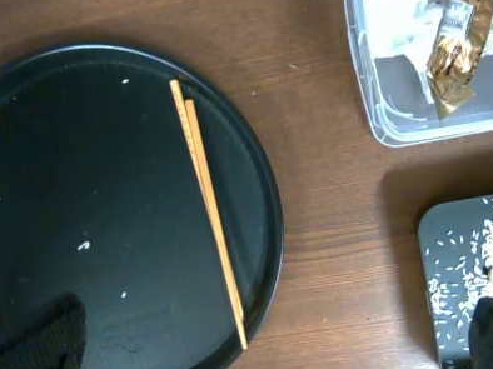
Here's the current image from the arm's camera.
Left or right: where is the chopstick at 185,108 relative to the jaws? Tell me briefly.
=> Left, I think.
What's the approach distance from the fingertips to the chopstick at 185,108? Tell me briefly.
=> 12.0 inches from the fingertips.
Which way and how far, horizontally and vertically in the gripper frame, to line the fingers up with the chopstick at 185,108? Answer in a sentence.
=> Move the gripper 3.4 inches left and 1.5 inches down.
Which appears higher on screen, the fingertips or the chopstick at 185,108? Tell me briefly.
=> The chopstick at 185,108 is higher in the photo.
